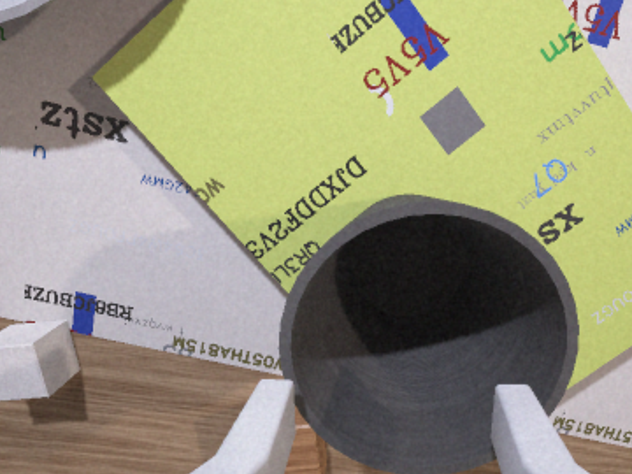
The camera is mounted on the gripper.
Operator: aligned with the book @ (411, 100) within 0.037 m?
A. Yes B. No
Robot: B.
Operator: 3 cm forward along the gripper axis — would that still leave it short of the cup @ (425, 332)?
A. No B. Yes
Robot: B.
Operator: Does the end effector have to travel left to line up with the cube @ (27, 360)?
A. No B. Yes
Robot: B.
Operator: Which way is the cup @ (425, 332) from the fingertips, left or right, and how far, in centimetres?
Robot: Right 1.3 cm
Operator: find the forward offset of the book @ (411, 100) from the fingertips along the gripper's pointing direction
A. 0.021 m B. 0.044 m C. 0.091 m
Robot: C.
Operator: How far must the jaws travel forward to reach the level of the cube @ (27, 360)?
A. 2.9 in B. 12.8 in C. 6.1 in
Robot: A.
